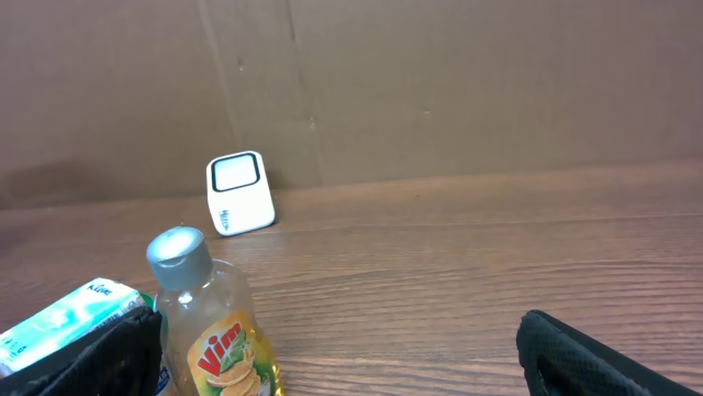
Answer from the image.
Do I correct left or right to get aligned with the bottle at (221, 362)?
Left
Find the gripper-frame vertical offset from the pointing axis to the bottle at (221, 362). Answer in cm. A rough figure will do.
11 centimeters down
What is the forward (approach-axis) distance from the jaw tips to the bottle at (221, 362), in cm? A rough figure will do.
8 centimeters
